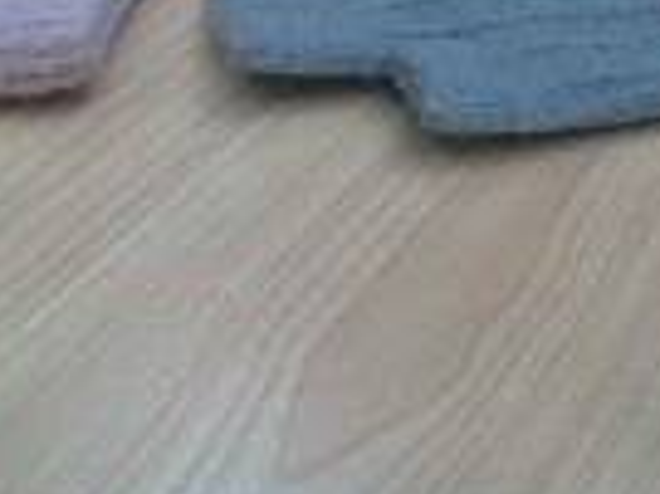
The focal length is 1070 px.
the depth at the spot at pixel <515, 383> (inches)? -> 6.7
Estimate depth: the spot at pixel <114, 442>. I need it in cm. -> 16.2
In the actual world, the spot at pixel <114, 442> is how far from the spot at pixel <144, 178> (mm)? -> 64
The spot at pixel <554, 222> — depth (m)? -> 0.199
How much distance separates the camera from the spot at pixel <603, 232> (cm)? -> 19.8
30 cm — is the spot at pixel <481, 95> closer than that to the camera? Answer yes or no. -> yes
